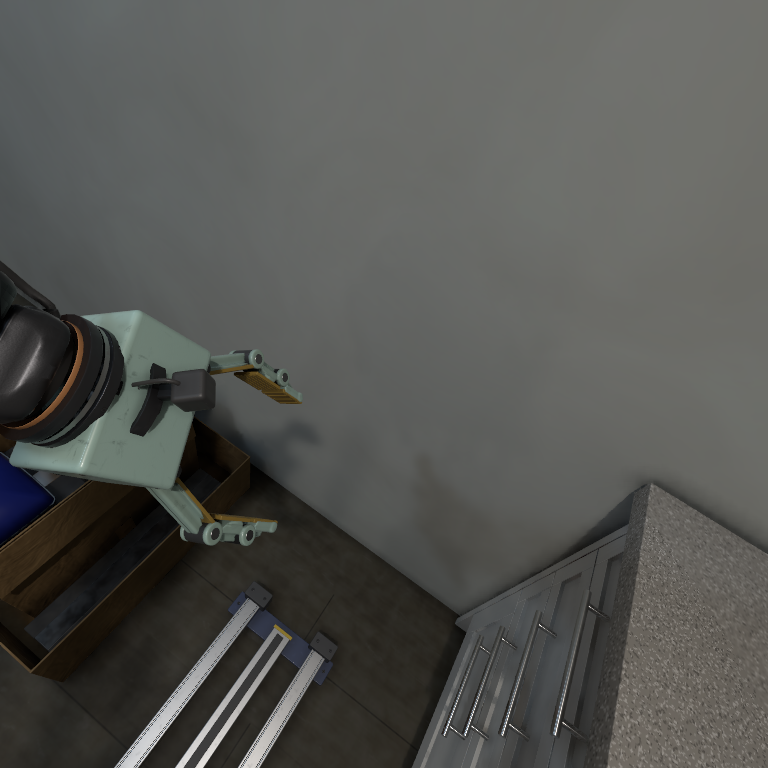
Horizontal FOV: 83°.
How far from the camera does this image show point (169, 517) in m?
1.206

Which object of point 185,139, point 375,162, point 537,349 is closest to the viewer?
point 375,162

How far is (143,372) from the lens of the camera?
310 millimetres

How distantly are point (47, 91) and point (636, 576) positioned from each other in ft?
4.465

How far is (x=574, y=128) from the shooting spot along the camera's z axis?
0.467 metres

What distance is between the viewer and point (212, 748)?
1014 millimetres

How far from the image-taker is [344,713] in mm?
1136

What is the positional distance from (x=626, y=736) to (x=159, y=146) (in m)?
1.112

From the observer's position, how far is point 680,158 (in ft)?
1.432

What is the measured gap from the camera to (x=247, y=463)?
1299mm

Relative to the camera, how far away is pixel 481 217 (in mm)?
576

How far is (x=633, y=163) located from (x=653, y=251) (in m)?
0.101

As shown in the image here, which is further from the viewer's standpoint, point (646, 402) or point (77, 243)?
point (77, 243)

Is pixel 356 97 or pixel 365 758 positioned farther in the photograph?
pixel 365 758

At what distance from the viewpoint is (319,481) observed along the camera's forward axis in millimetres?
1307

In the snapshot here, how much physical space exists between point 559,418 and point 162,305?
1028 millimetres

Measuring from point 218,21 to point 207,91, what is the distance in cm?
10.2

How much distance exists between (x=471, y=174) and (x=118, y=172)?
791 mm

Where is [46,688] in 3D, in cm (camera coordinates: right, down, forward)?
(-80.1, 72.3, 102.7)

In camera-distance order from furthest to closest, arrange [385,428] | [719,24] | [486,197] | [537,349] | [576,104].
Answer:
[385,428] > [537,349] > [486,197] > [576,104] > [719,24]

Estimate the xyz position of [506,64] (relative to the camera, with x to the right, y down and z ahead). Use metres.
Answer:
(0.131, -0.343, 0.464)

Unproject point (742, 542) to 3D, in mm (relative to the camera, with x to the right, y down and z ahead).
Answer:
(534, 236, 644)

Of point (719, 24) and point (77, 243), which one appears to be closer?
point (719, 24)
